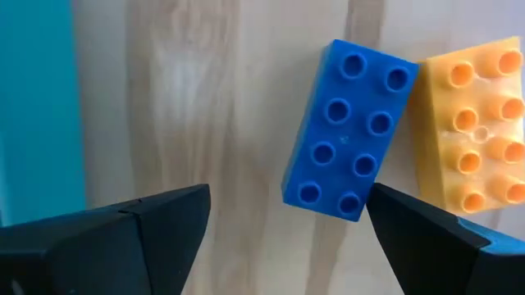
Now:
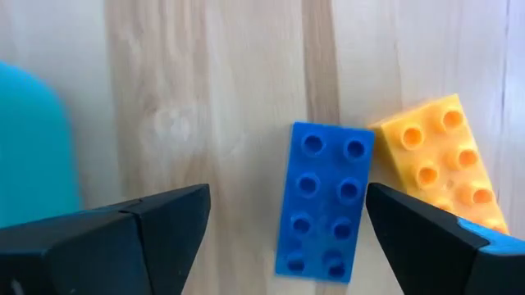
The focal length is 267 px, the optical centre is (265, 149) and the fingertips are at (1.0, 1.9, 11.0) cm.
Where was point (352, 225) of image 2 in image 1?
[376, 160]
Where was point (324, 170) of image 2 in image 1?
[358, 97]
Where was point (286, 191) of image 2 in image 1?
[312, 115]
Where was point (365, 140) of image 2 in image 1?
[409, 71]
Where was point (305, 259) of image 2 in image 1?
[321, 189]
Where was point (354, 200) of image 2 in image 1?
[384, 135]
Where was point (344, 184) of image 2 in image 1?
[376, 116]
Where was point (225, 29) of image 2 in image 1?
out of view
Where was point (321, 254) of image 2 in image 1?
[336, 188]
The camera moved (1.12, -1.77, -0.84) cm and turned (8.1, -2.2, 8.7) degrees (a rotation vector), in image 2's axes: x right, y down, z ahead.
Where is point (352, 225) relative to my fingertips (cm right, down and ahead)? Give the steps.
Match in image 1: (376, 160)
Lens distortion: small
With the camera's turn undone = (376, 160) rotated by (-8.1, 2.2, -8.7) degrees = (393, 180)
Parallax in y = 180 − 225 = -45 px
Pixels from centre = 180 − 149 = 31 px
Depth = (focal length × move down − pixels from centre × move ahead) / parallax = (267 × (-1.77) − 31 × (-0.84)) / (-45) = (-472.59 − (-26.04)) / (-45) = -446.55 / (-45) = 9.9 cm
Right of the camera = (x − centre x) × depth / focal length = (352 − 265) × 9.9 / 267 = 3.2 cm
Down from the camera = (y − centre y) × depth / focal length = (225 − 149) × 9.9 / 267 = 2.8 cm
Offset = (right, down, depth) − fingertips = (3.2, 2.8, 9.9) − (1.0, 1.9, 11.0) = (2.2, 0.9, -1.1) cm
Between the fingers? maybe
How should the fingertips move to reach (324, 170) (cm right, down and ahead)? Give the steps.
Match in image 1: (358, 97)
Lens distortion: small
With the camera's turn undone = (358, 97) rotated by (-8.1, 2.2, -8.7) degrees = (361, 121)
Parallax in y = 121 − 170 = -49 px
Pixels from centre = 121 − 149 = -28 px
Depth = (focal length × move down − pixels from centre × move ahead) / parallax = (267 × (-1.77) − (-28) × (-0.84)) / (-49) = (-472.59 − 23.52) / (-49) = -496.11 / (-49) = 10.1 cm
Right of the camera = (x − centre x) × depth / focal length = (324 − 265) × 10.1 / 267 = 2.2 cm
Down from the camera = (y − centre y) × depth / focal length = (170 − 149) × 10.1 / 267 = 0.8 cm
Offset = (right, down, depth) − fingertips = (2.2, 0.8, 10.1) − (1.0, 1.9, 11.0) = (1.2, -1.1, -0.9) cm
Between the fingers? maybe
